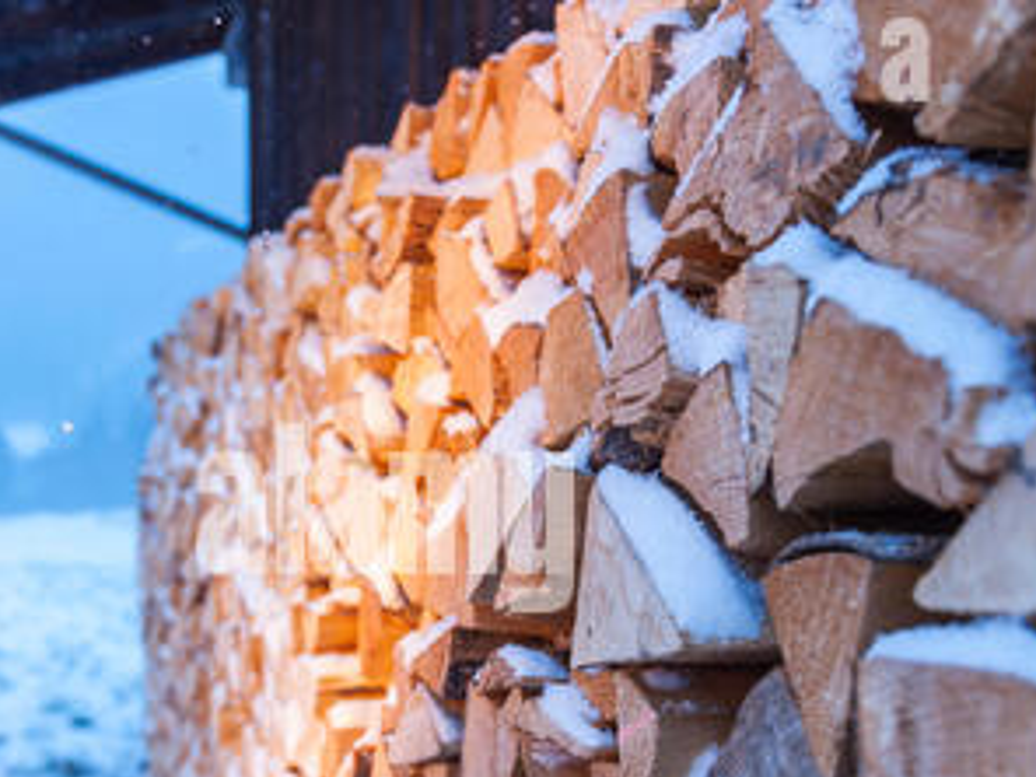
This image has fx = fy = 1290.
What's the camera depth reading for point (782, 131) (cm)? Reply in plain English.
Looks like 94.7 cm.
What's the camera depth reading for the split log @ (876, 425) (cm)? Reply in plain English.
Looks like 81.4 cm.
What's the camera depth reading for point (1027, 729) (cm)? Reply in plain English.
Looks like 70.2 cm.
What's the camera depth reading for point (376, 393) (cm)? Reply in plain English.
Looks like 198.9 cm.
